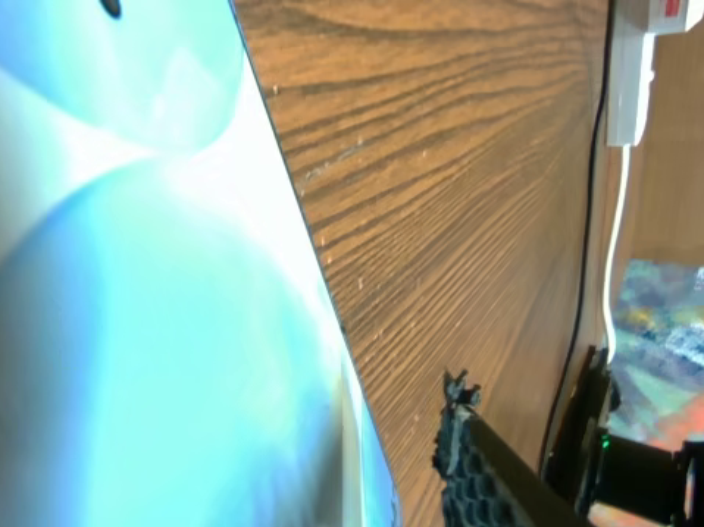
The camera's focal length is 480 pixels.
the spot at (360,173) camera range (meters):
0.123
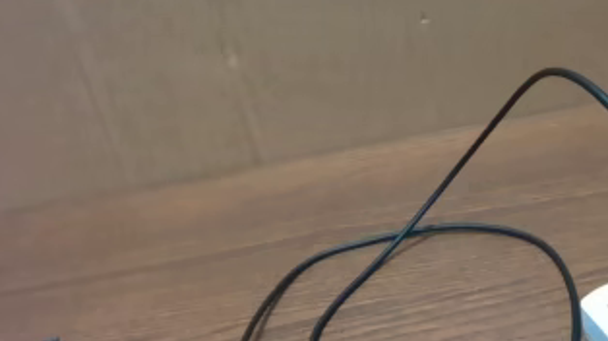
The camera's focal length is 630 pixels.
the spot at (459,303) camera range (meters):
0.384
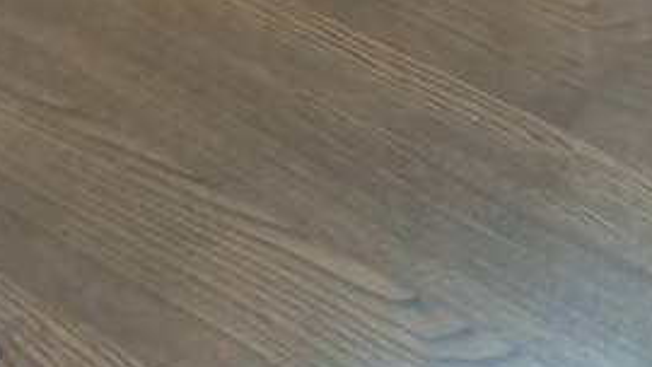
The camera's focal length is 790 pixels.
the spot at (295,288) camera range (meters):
0.508
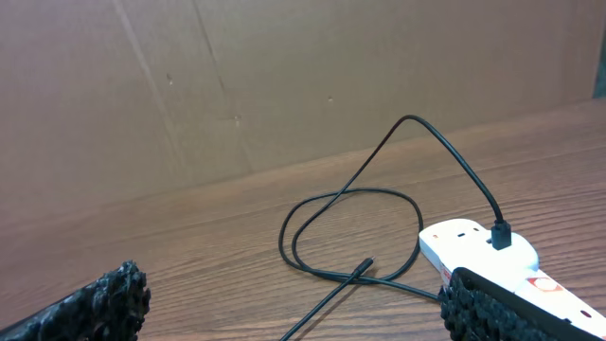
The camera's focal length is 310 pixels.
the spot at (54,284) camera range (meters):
0.470
